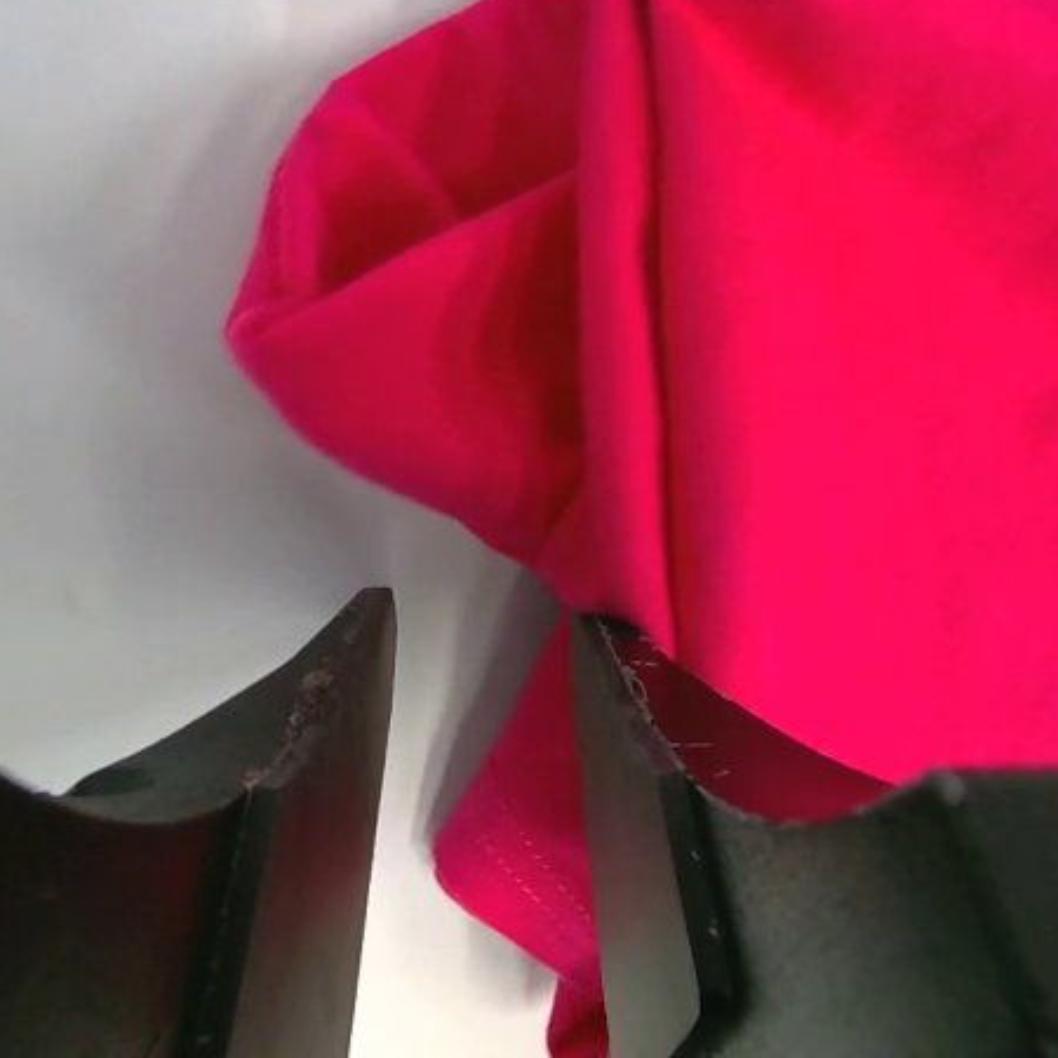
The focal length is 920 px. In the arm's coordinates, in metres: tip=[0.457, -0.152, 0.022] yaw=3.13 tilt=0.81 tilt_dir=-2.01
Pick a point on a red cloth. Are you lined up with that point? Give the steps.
Red cloth: pixel (765, 271)
Where the gripper would land, going straight down: (457, 598)
Offset right in the picture ~ 0.030 m
Offset up in the picture ~ 0.051 m
Picture right, in the arm's axes = (cos(yaw), sin(yaw)) = (cos(3.13), sin(3.13)) = (-1.000, 0.012)
Picture up, in the arm's axes = (-sin(yaw), cos(yaw)) = (-0.012, -1.000)
Move = offset right * picture right + offset up * picture up = 0.030 * (-1.000, 0.012) + 0.051 * (-0.012, -1.000) = (-0.031, -0.051) m
New position = tip + move = (0.457, -0.152) + (-0.031, -0.051) = (0.426, -0.203) m
Length of the move = sqrt((-0.031)**2 + (-0.051)**2) = 0.060 m
Lined up (within 0.02 m)? 0.060 >= 0.02, so no
